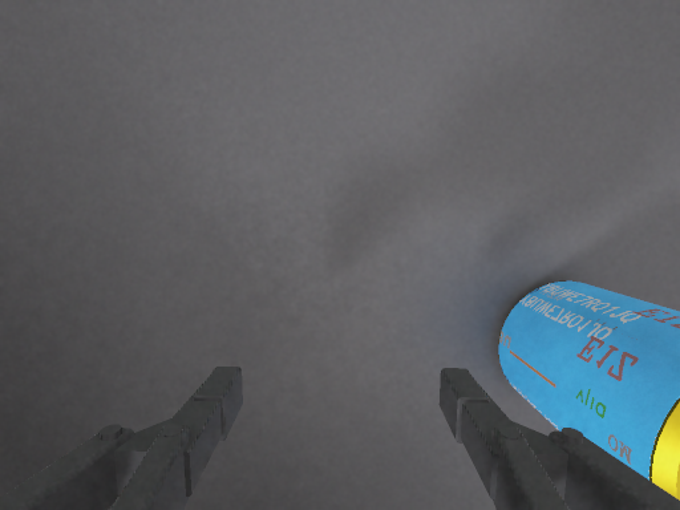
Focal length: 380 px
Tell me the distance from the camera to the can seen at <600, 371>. around 14.5 centimeters
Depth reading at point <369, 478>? around 23.0 centimeters
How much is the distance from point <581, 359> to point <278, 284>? around 14.5 centimeters
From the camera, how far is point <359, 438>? around 22.6 centimeters
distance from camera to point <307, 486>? around 22.8 centimeters
